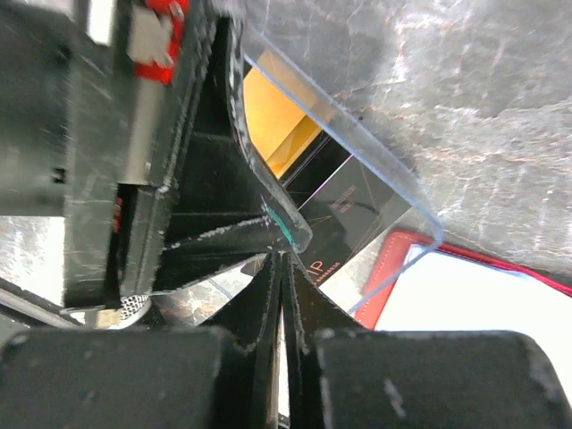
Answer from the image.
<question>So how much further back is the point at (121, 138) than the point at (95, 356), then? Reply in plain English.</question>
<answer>Something like 5.3 cm.</answer>
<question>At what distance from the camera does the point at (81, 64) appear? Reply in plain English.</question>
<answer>I'd estimate 7.3 cm.</answer>
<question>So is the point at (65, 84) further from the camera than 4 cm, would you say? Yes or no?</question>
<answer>Yes.</answer>
